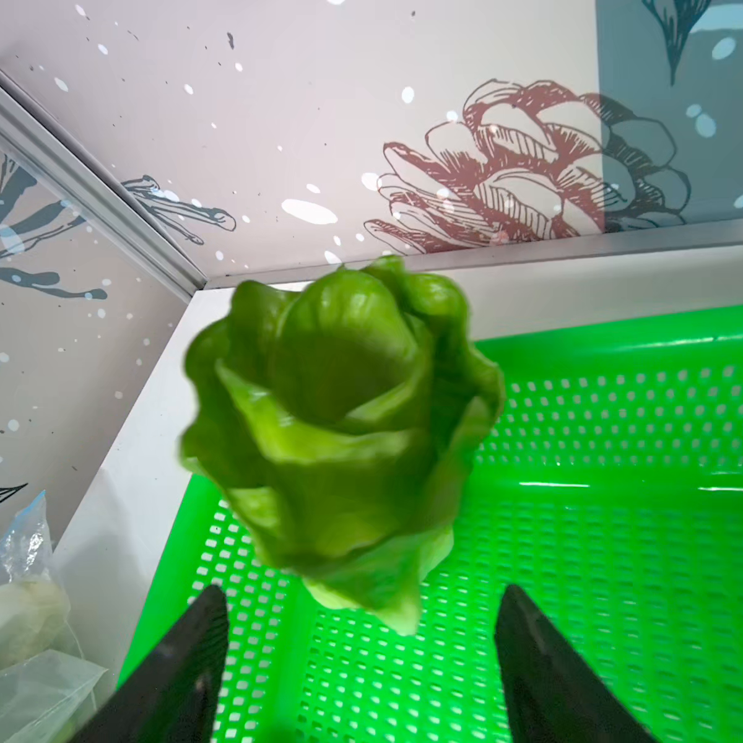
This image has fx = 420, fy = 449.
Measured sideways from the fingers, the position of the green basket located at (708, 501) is 6.9in right.
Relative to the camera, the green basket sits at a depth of 8.2in.
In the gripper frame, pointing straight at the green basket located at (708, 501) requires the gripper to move down.
